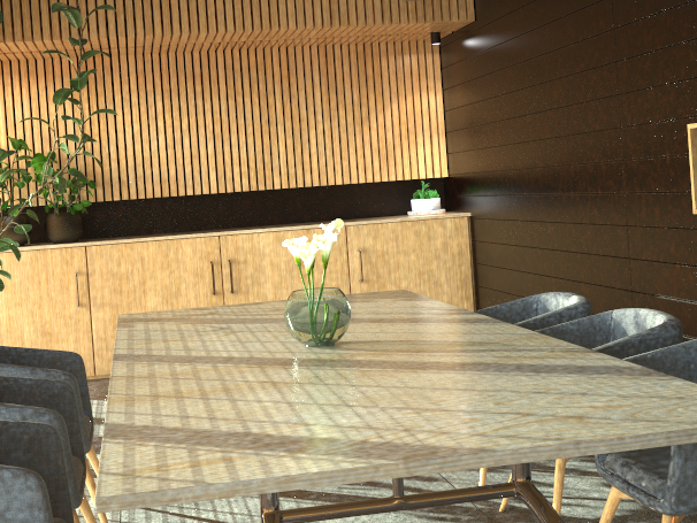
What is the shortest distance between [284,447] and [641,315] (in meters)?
2.62

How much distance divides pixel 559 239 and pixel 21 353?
4354mm

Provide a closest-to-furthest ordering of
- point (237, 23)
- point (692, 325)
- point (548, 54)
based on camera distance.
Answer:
point (692, 325), point (548, 54), point (237, 23)

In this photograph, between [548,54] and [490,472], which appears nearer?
[490,472]

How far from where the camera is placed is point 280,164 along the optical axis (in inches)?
405

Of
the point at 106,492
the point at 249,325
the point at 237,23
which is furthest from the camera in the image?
the point at 237,23

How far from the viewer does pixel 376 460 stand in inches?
102

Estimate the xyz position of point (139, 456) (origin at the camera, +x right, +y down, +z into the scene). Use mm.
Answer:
(-561, 524, 2750)

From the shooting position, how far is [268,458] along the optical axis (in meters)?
2.66

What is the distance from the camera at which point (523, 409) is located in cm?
303

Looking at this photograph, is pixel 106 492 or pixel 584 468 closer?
pixel 106 492

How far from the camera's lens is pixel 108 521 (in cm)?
522

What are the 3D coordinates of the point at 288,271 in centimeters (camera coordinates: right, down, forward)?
(-58, 10, 971)

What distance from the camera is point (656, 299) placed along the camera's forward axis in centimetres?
666

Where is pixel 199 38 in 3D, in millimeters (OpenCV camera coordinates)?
(-1360, -2037, 9162)

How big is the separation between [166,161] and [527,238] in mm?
3650

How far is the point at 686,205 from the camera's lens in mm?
6189

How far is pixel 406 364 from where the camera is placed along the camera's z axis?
3.88 m

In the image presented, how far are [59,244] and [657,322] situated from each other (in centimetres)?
615

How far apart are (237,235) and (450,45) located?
288 cm

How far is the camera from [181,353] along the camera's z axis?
452 centimetres

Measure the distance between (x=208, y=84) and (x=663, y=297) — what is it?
5233 millimetres

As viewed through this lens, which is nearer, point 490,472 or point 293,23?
point 490,472
